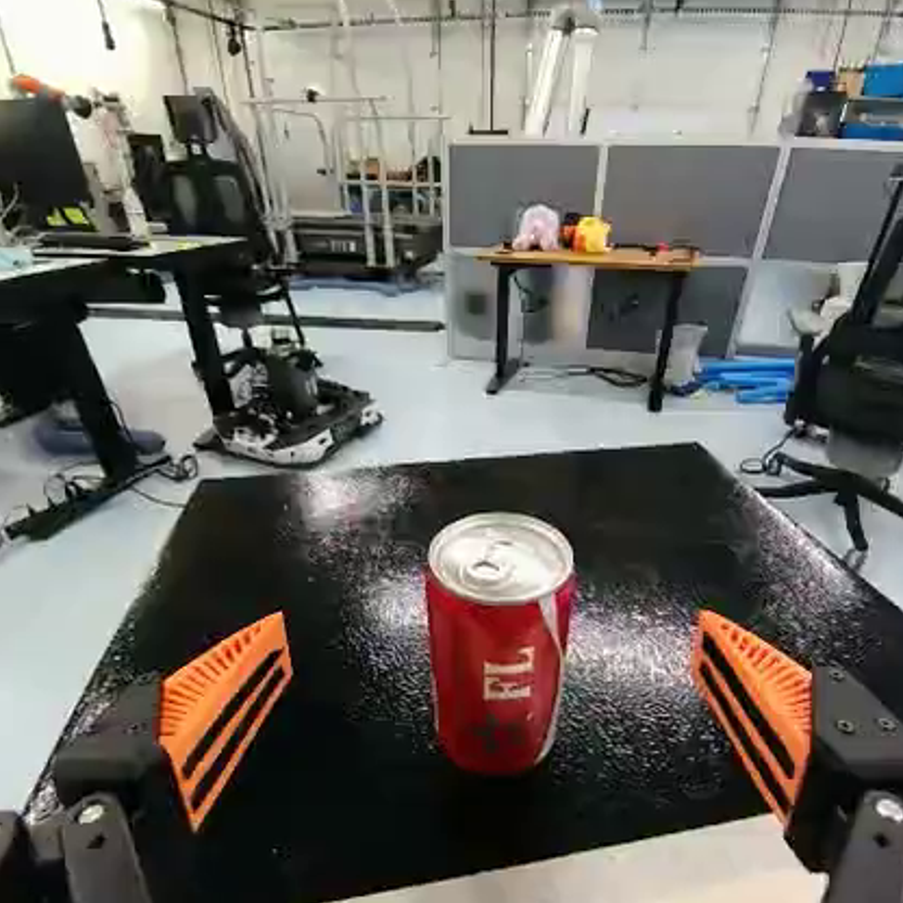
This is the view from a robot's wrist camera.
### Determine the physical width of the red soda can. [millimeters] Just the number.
54

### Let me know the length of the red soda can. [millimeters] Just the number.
113

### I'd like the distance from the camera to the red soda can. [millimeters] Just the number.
195

